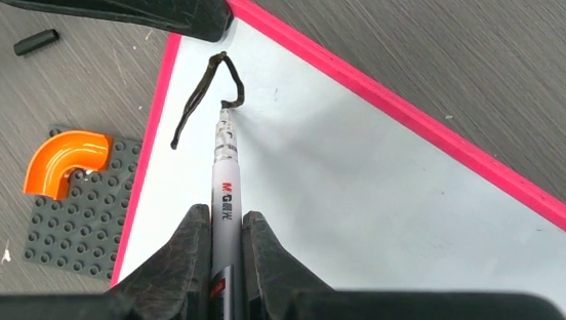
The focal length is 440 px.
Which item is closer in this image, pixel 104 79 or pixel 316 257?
pixel 316 257

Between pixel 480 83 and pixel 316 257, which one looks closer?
pixel 316 257

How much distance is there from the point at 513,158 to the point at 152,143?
12.03 inches

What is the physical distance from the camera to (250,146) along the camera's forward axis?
0.186 metres

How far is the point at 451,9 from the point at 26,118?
1.288 feet

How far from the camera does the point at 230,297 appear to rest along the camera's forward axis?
0.106m

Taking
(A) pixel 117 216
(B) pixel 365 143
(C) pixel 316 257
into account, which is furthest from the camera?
(A) pixel 117 216

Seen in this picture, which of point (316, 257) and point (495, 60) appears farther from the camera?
point (495, 60)

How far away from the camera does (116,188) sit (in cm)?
38.0

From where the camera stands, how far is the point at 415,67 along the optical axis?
1.279ft

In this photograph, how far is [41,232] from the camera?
1.248 ft

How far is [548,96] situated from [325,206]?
292mm

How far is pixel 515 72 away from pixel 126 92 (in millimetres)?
334

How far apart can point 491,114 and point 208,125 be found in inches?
11.19

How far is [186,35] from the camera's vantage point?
0.522 ft

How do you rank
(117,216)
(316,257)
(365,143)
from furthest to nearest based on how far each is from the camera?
(117,216)
(316,257)
(365,143)

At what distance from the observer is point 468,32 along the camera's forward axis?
390 mm

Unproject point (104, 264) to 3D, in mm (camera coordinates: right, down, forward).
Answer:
(-160, 93, 379)

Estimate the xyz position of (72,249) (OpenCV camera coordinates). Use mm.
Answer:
(-190, 81, 380)

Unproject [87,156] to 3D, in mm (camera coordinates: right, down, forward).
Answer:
(-168, -3, 367)

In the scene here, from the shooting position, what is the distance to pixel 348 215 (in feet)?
0.603

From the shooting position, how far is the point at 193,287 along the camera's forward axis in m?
0.085
